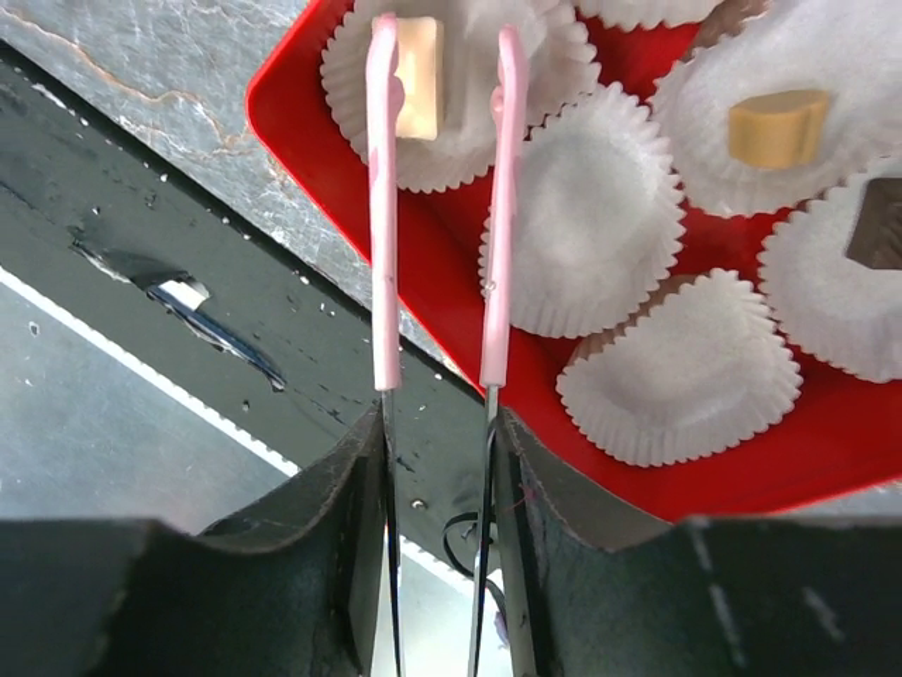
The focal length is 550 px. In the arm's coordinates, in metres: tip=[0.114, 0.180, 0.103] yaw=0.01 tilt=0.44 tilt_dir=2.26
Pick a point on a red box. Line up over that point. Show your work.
Red box: pixel (837, 444)
Spot straight below the gripper: (470, 353)
Error right in the picture ≈ 0.118 m
Error up in the picture ≈ -0.025 m
Picture right, in the arm's axes = (cos(yaw), sin(yaw)) = (cos(0.01), sin(0.01)) = (1.000, 0.010)
Picture up, in the arm's axes = (-sin(yaw), cos(yaw)) = (-0.010, 1.000)
Move = error right × picture right + error up × picture up = 0.118 × (1.000, 0.010) + (-0.025) × (-0.010, 1.000) = (0.118, -0.024) m
New position = tip + move = (0.114, 0.180) + (0.118, -0.024) = (0.232, 0.156) m
Length of the move = √(0.118² + (-0.024)²) = 0.120 m
Lined up before the move (within 0.02 m)? 0.120 ≥ 0.02, so no
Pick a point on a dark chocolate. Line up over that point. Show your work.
Dark chocolate: pixel (875, 246)
Spot straight below the gripper: (470, 353)
Error right in the picture ≈ 0.117 m
Error up in the picture ≈ 0.033 m
Picture right, in the arm's axes = (cos(yaw), sin(yaw)) = (cos(0.01), sin(0.01)) = (1.000, 0.010)
Picture up, in the arm's axes = (-sin(yaw), cos(yaw)) = (-0.010, 1.000)
Move = error right × picture right + error up × picture up = 0.117 × (1.000, 0.010) + 0.033 × (-0.010, 1.000) = (0.117, 0.034) m
New position = tip + move = (0.114, 0.180) + (0.117, 0.034) = (0.231, 0.214) m
Length of the move = √(0.117² + 0.034²) = 0.122 m
Lined up before the move (within 0.02 m)? 0.122 ≥ 0.02, so no
